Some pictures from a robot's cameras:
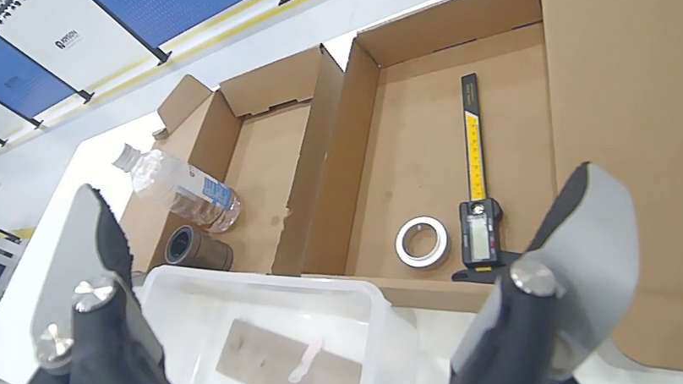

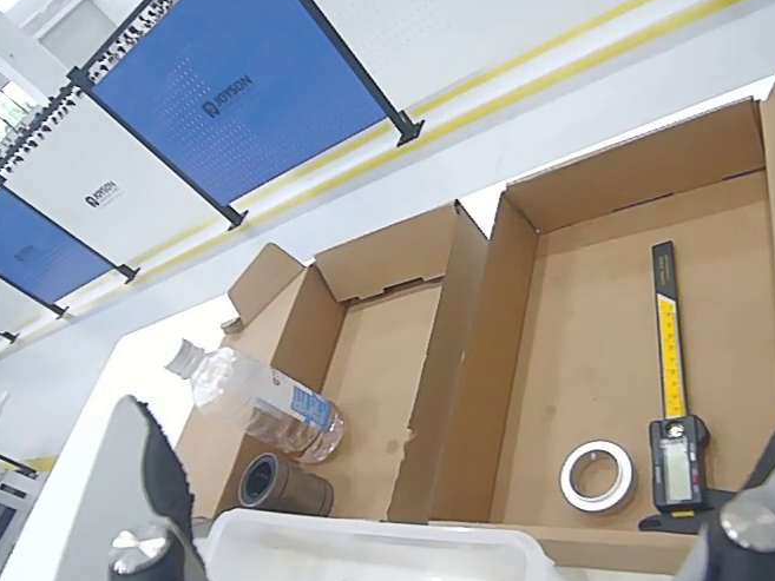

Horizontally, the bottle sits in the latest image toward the left.
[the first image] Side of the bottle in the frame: left.
